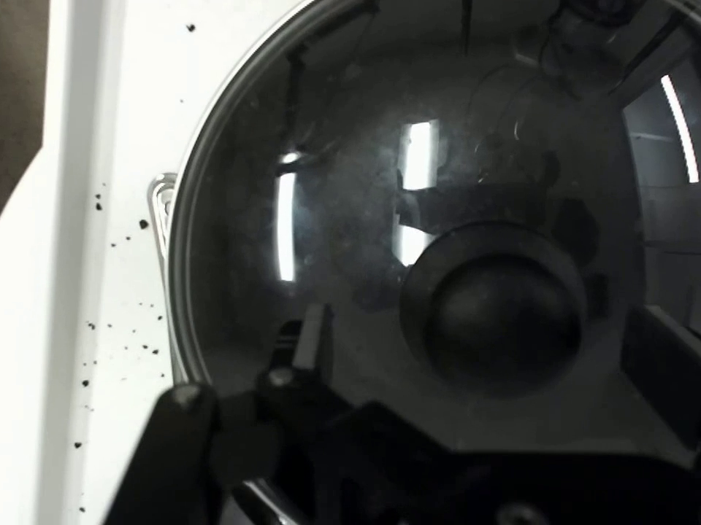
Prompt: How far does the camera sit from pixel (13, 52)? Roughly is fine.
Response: ~1204 mm

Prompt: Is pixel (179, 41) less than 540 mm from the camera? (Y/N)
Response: Y

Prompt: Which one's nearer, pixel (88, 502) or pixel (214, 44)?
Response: pixel (214, 44)

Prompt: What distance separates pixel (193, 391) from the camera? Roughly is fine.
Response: ~108 mm

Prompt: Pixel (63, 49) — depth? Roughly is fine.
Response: ~324 mm

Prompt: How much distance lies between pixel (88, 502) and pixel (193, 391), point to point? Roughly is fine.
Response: ~357 mm

